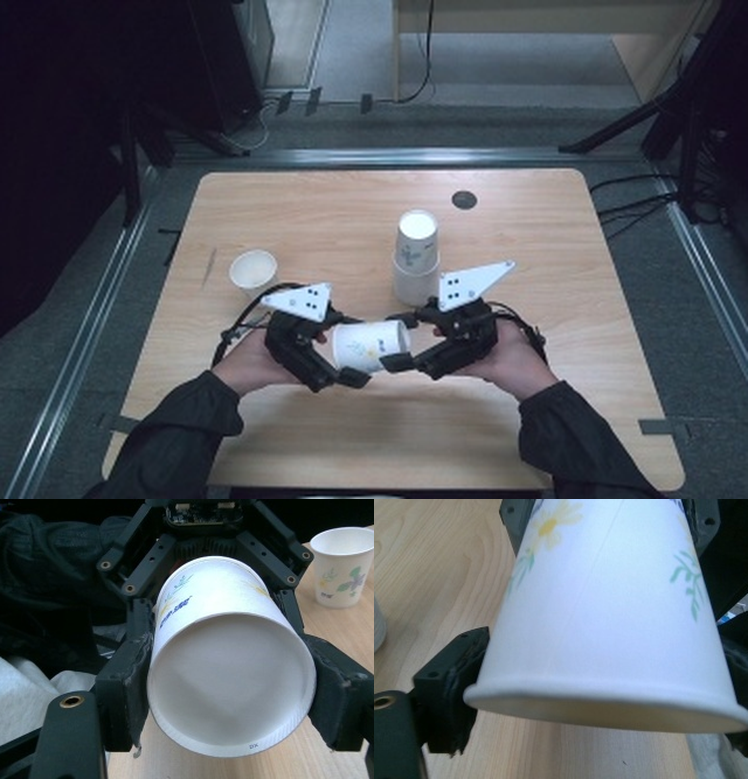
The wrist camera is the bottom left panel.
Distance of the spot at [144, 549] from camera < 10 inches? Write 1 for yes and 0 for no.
1
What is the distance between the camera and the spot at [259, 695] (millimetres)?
Approximately 78 millimetres.
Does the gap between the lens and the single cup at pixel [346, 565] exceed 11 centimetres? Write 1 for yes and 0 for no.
1
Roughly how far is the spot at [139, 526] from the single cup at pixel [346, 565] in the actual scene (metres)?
It's about 0.232 metres.
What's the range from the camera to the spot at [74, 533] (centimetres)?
Close to 27.3 centimetres.
